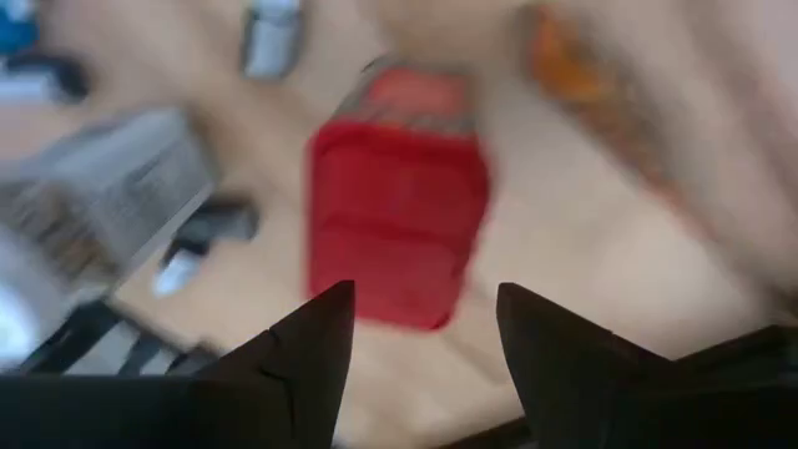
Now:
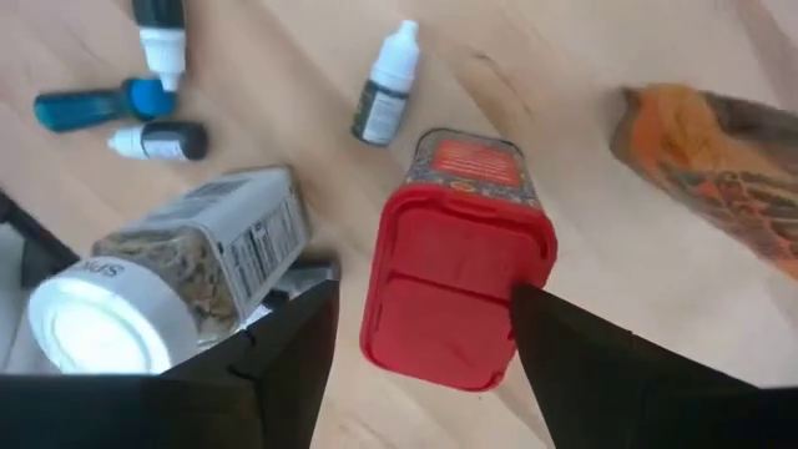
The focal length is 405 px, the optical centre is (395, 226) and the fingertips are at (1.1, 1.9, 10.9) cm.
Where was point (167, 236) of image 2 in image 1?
[15, 191]
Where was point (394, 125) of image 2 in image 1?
[287, 55]
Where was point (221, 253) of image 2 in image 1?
[90, 205]
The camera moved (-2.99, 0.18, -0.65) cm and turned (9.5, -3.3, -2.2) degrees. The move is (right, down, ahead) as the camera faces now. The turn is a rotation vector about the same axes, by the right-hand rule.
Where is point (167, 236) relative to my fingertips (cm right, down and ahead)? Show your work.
In image 1: (15, 191)
Lens distortion: small
With the camera's turn undone = (15, 191) rotated by (-9.5, 3.3, 2.2) degrees = (58, 245)
Parallax in x = 58 − 167 = -109 px
Pixels from centre = 58 − 395 = -337 px
Depth = (focal length × move right − pixels from centre × move ahead) / parallax = (405 × (-2.99) − (-337) × (-0.65)) / (-109) = (-1210.95 − 219.05) / (-109) = -1430 / (-109) = 13.1 cm
Right of the camera = (x − centre x) × depth / focal length = (167 − 395) × 13.1 / 405 = -7.4 cm
Down from the camera = (y − centre y) × depth / focal length = (236 − 226) × 13.1 / 405 = 0.3 cm
From the fingertips = (right, down, depth) − fingertips = (-7.4, 0.3, 13.1) − (1.1, 1.9, 10.9) = (-8.5, -1.6, 2.2) cm
Between the fingers? no
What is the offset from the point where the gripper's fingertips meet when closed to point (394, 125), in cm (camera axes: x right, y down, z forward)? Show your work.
In image 1: (287, 55)
Lens distortion: small
With the camera's turn undone = (287, 55) rotated by (-9.5, 3.3, 2.2) degrees = (322, 128)
Parallax in x = 322 − 394 = -72 px
Pixels from centre = 322 − 395 = -73 px
Depth = (focal length × move right − pixels from centre × move ahead) / parallax = (405 × (-2.99) − (-73) × (-0.65)) / (-72) = (-1210.95 − 47.45) / (-72) = -1258.4 / (-72) = 17.5 cm
Right of the camera = (x − centre x) × depth / focal length = (394 − 395) × 17.5 / 405 = 0.0 cm
Down from the camera = (y − centre y) × depth / focal length = (125 − 226) × 17.5 / 405 = -4.4 cm
From the fingertips = (right, down, depth) − fingertips = (0.0, -4.4, 17.5) − (1.1, 1.9, 10.9) = (-1.1, -6.3, 6.6) cm
Between the fingers? no
